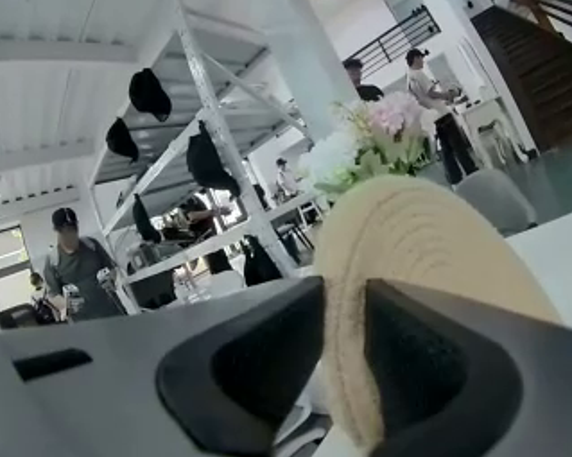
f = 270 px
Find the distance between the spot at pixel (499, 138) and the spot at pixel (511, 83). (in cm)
60.1 cm
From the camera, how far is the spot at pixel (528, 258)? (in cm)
35.8 cm
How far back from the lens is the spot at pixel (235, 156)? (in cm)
87.0 cm
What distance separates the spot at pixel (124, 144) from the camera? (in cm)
132.1 cm
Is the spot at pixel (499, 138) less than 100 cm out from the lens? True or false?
False
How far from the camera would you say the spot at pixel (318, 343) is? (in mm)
117 mm
